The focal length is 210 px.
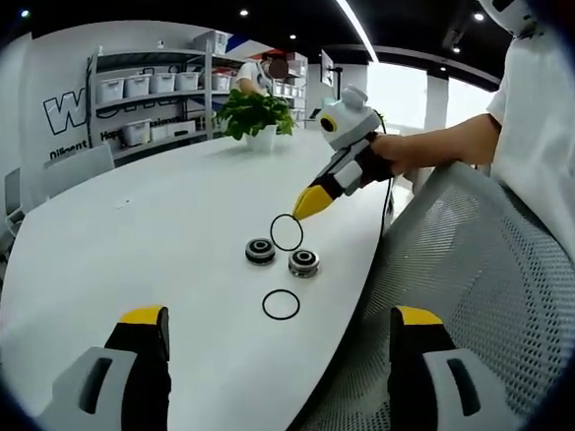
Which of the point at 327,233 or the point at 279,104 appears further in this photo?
the point at 279,104

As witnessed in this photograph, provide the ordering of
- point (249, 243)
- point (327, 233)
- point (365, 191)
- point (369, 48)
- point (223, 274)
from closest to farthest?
1. point (223, 274)
2. point (249, 243)
3. point (327, 233)
4. point (365, 191)
5. point (369, 48)

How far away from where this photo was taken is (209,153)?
3.026 feet

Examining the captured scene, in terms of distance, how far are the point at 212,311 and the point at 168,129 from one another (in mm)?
2675

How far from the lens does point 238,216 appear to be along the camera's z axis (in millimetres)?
404

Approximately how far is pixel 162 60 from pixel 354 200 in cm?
288.8

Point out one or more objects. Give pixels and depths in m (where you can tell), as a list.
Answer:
- loose ring (264, 305)
- potted plant (254, 113): 0.824 m
- held ring (275, 233)
- wheels (260, 252): 0.284 m

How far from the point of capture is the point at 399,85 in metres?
4.202

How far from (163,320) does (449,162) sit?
386 mm

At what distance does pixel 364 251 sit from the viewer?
320 millimetres

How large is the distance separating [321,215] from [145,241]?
1.140 feet

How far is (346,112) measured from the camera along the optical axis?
23.7 centimetres

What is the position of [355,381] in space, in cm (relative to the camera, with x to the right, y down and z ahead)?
(6.5, 15.7, 14.3)

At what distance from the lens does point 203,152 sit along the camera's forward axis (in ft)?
3.171

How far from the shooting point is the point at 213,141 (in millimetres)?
1265

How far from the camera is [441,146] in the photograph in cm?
23.9

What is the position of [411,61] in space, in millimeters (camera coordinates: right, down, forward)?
(3255, -4067, 3633)

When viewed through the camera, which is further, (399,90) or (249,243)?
(399,90)
